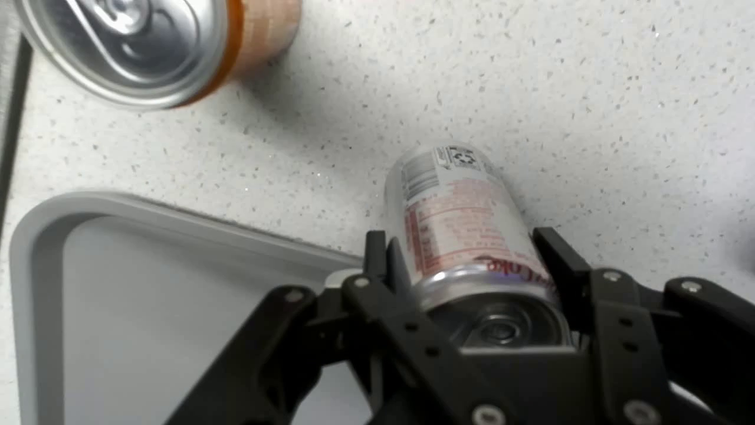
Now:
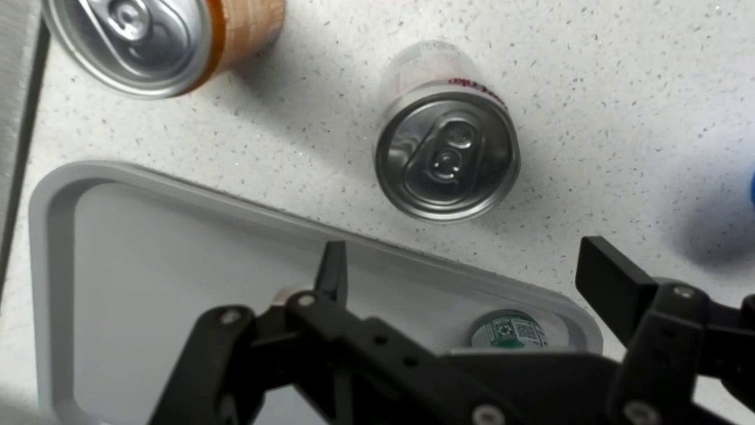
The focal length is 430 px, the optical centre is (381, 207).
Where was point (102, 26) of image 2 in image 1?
[88, 18]
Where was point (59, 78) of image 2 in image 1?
[43, 100]
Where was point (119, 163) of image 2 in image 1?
[113, 193]
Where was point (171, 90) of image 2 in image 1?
[174, 97]
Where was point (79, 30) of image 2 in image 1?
[59, 24]
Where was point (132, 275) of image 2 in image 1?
[129, 319]
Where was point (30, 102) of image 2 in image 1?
[10, 128]
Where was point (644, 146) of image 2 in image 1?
[707, 149]
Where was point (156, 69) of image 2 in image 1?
[156, 71]
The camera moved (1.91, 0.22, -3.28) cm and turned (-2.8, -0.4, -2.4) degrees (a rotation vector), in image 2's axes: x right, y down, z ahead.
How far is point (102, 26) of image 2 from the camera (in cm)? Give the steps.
Match in image 1: (88, 18)
Lens distortion: small
Corrected for the turn = (88, 18) rotated by (2.8, 0.4, 2.4) degrees = (94, -19)
Parallax in y = -19 - 26 = -45 px
Pixels from centre = -19 - 207 = -226 px
Depth = (focal length * move down - pixels from centre * move ahead) / parallax = (430 * 0.22 - (-226) * (-3.28)) / (-45) = (94.6 - 741.28) / (-45) = -646.68 / (-45) = 14.4 cm
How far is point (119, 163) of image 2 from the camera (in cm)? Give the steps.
Match in image 1: (113, 193)
Lens distortion: small
Corrected for the turn = (113, 193) rotated by (2.8, 0.4, 2.4) degrees = (118, 161)
Parallax in y = 161 - 163 = -2 px, too small to triangulate
Depth ≈ 26.6 cm
